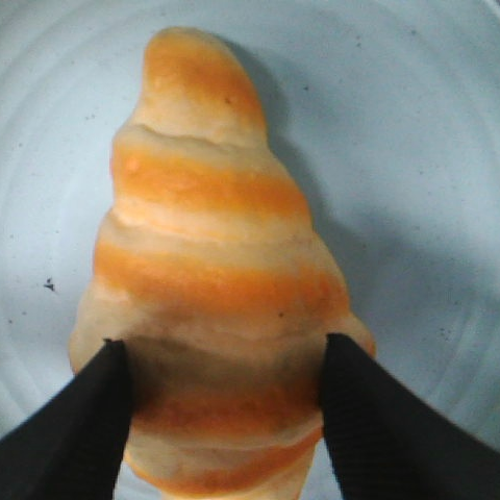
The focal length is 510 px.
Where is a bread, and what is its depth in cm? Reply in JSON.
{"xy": [220, 286], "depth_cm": 12.1}
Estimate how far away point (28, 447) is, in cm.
7.4
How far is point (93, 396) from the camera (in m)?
0.09
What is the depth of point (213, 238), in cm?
12.7
